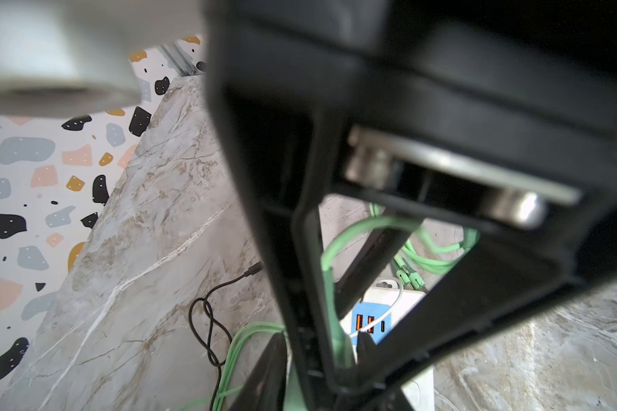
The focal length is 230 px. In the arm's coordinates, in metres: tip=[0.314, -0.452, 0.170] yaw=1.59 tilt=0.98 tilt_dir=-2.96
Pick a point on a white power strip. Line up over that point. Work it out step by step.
White power strip: at (379, 300)
Spot straight below the gripper: (360, 345)
Error right in the picture: about 0.023 m
Error up in the picture: about 0.033 m
Picture right, in the arm's axes = (cos(yaw), sin(yaw)) = (cos(1.59), sin(1.59)) = (-0.019, 1.000)
Picture up, in the arm's axes = (-sin(yaw), cos(yaw)) = (-1.000, -0.019)
Move = error right * picture right + error up * picture up = 0.023 * (-0.019, 1.000) + 0.033 * (-1.000, -0.019) = (-0.033, 0.022) m
Goal = tip + move = (0.314, -0.452) + (-0.033, 0.022) = (0.281, -0.430) m
Length of the move = sqrt((-0.033)^2 + 0.022^2) = 0.040 m
Already lined up (within 0.02 m)? 0.040 >= 0.02, so no
